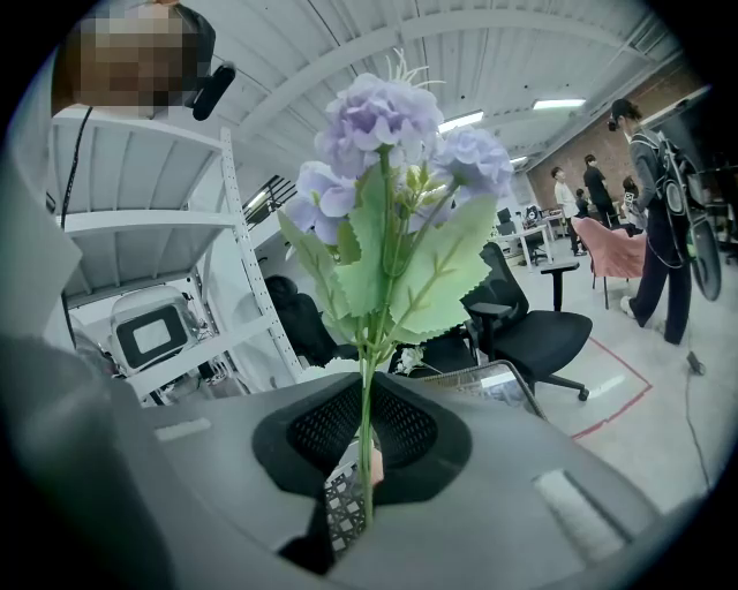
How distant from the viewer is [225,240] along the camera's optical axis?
915 mm

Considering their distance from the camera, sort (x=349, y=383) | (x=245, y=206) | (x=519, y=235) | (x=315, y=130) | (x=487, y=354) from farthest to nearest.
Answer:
1. (x=245, y=206)
2. (x=519, y=235)
3. (x=315, y=130)
4. (x=487, y=354)
5. (x=349, y=383)

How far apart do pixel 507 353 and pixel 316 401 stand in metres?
0.988

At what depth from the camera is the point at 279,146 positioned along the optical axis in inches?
67.44

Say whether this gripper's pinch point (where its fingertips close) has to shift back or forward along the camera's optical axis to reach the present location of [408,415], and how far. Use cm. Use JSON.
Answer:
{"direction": "back", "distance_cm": 3.8}

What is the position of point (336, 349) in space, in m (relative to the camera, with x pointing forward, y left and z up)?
(1.064, 0.215, -0.382)

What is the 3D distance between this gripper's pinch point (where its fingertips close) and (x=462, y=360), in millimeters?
937

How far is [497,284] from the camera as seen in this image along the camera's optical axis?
1027mm

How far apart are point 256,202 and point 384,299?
16.493 feet

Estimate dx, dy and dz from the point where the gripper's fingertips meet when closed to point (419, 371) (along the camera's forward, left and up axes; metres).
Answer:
(0.773, -0.271, -0.393)

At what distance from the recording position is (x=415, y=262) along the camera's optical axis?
0.318 feet

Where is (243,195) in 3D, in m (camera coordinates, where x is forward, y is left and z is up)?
(3.012, 2.701, 2.013)

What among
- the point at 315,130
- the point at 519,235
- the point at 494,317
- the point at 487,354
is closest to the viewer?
the point at 494,317

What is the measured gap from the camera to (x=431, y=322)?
99mm

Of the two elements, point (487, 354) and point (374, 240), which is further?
point (487, 354)

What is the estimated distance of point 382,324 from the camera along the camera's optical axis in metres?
0.102

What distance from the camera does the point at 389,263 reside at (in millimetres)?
98

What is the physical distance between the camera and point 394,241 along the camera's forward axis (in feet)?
0.316

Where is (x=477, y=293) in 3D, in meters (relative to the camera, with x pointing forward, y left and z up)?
(1.040, -0.702, -0.026)

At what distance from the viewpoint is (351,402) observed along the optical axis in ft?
0.286

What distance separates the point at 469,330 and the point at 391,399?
0.794 m

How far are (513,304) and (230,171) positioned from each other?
1762mm

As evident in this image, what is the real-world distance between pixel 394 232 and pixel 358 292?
0.131 feet

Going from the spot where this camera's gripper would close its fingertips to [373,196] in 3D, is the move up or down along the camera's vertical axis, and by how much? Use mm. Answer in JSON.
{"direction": "up", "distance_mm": 105}

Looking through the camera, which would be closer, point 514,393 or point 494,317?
point 514,393

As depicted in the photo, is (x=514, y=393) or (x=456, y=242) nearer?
(x=456, y=242)

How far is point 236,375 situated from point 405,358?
1019 mm
